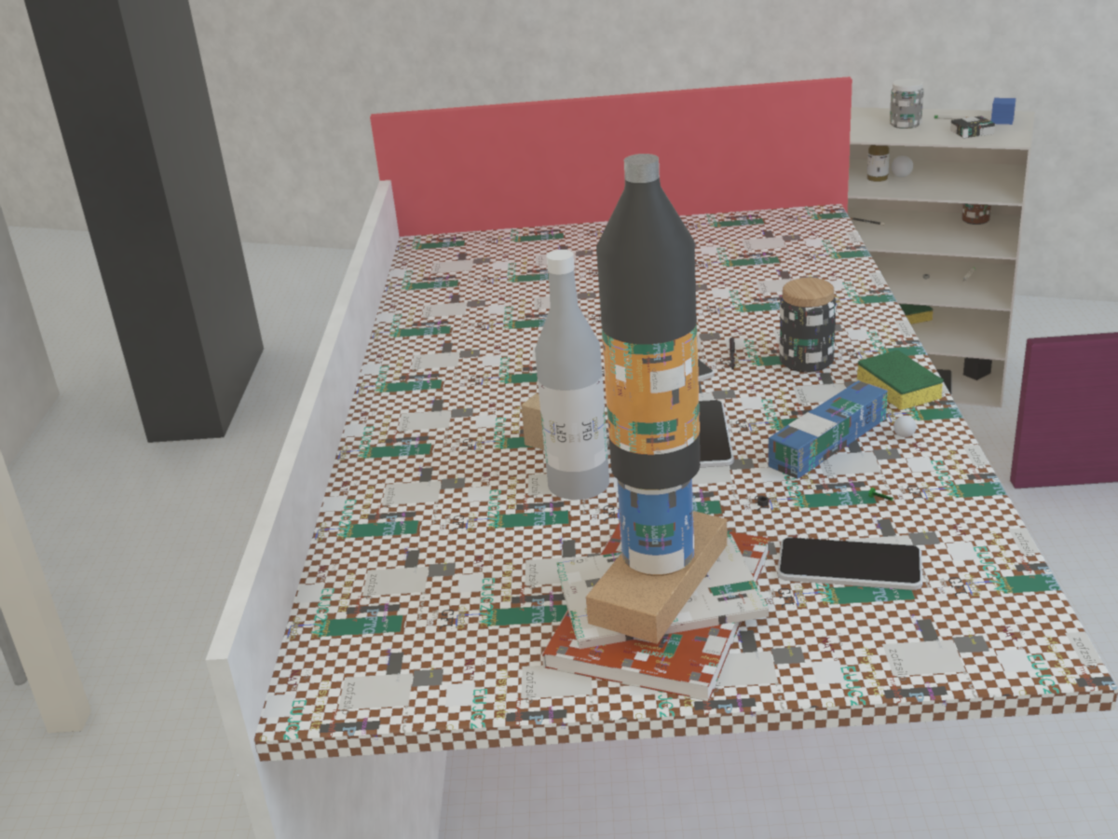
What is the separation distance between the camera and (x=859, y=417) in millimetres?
1566

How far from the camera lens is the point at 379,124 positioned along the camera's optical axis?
7.253ft

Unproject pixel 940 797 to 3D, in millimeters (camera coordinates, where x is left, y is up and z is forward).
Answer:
(-693, -686, 2278)

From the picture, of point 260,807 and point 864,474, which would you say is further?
point 864,474

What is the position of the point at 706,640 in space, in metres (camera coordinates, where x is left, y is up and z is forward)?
(-0.146, -0.219, 1.239)

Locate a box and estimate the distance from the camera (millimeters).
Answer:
[826, 429], 1523 millimeters

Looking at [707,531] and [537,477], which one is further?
[537,477]

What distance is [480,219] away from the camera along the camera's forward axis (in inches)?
90.52

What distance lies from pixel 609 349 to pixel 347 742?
450 millimetres

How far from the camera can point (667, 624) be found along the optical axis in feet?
4.062

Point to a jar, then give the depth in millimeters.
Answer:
(807, 324), 1698 millimeters

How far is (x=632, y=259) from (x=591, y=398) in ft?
1.260

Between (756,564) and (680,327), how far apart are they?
1.111ft

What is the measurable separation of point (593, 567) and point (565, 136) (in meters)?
1.101

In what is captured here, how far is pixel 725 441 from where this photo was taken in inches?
62.36

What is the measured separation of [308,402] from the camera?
60.89 inches

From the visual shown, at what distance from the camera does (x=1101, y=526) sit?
2947 millimetres

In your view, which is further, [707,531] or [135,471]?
[135,471]

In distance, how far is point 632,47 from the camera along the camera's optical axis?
4082 mm
